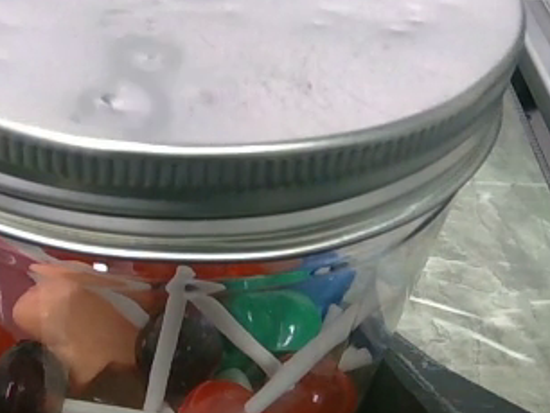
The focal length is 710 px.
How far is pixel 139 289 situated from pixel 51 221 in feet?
0.04

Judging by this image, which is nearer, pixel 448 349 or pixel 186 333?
pixel 186 333

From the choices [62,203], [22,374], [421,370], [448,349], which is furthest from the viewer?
[448,349]

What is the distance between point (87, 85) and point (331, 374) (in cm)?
5.3

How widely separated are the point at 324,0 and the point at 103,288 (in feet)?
0.13

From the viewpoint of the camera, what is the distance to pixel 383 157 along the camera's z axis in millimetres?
63

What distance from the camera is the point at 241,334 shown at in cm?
7.8

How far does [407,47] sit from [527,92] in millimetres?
222

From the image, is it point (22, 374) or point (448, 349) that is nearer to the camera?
point (22, 374)

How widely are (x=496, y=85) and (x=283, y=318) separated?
0.03 meters

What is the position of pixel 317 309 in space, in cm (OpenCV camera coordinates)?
(0.5, 1.1, 7.8)

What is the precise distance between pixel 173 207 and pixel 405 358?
0.07 metres

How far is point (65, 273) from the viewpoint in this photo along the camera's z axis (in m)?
0.07

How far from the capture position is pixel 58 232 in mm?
61

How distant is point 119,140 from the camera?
5.5cm

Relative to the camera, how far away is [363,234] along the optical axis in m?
0.07

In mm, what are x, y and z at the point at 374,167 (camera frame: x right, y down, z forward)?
(9, -3, 63)

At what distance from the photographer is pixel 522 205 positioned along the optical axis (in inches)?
8.77

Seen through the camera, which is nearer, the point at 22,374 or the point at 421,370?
the point at 22,374

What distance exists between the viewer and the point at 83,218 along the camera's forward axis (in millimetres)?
60

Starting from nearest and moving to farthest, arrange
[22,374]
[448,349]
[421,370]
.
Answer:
[22,374]
[421,370]
[448,349]

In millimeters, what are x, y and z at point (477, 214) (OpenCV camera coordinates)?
(59, 3, 216)

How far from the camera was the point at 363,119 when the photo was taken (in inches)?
2.45
